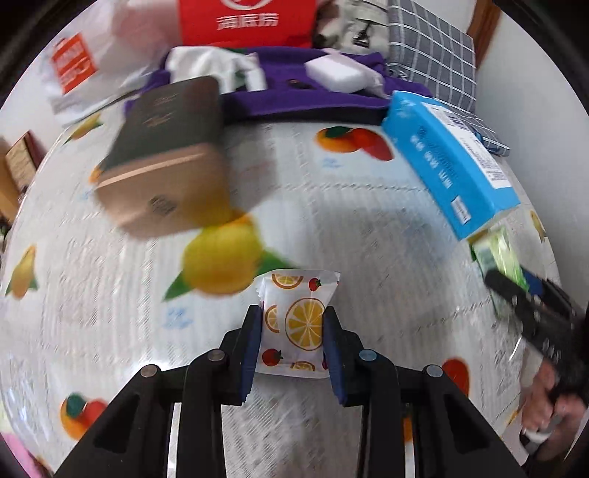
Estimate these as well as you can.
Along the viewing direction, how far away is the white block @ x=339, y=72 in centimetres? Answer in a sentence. Along the camera's viewing axis, the white block @ x=339, y=72 is 21.8 cm out.
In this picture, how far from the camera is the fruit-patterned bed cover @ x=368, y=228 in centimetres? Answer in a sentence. The z-distance from the camera to the fruit-patterned bed cover @ x=368, y=228 is 16.0 cm.
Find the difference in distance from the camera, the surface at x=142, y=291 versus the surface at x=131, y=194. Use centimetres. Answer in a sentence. In this image, the surface at x=142, y=291 is behind the surface at x=131, y=194 by roughly 2.6 cm.
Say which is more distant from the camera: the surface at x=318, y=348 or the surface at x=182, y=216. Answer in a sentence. Out of the surface at x=318, y=348 and the surface at x=182, y=216, the one further from the camera is the surface at x=182, y=216.
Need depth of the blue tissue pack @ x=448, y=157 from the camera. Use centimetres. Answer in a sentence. The blue tissue pack @ x=448, y=157 appears at a camera distance of 14.3 cm.
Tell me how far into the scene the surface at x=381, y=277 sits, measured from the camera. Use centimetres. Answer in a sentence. The depth of the surface at x=381, y=277 is 14.5 cm.
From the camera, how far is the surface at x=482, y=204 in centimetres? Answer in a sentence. The distance between the lens and the surface at x=482, y=204 is 12.4 cm.
